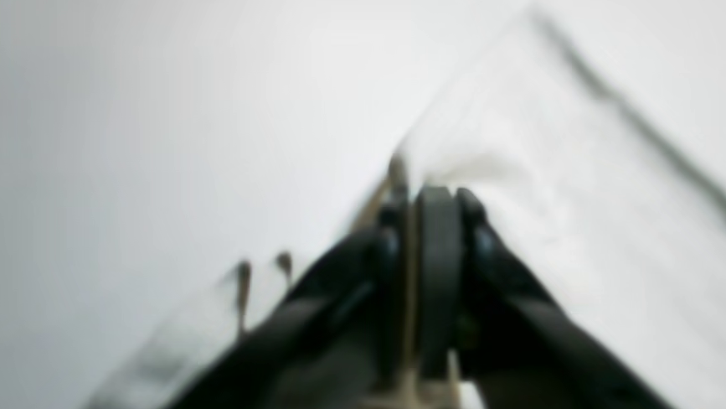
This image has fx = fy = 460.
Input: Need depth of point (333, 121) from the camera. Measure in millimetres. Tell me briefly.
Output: The distance from the camera to point (333, 121) is 180 millimetres.
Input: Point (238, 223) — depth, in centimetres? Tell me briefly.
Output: Seen from the camera, point (238, 223) lies at a depth of 16.4 centimetres.
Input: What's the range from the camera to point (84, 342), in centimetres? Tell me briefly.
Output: Measured from the camera, point (84, 342) is 14.8 centimetres away.
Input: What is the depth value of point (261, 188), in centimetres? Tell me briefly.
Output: Relative to the camera, point (261, 188) sits at a depth of 16.9 centimetres.
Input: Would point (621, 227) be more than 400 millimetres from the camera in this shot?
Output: no
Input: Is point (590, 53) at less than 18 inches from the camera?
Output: yes
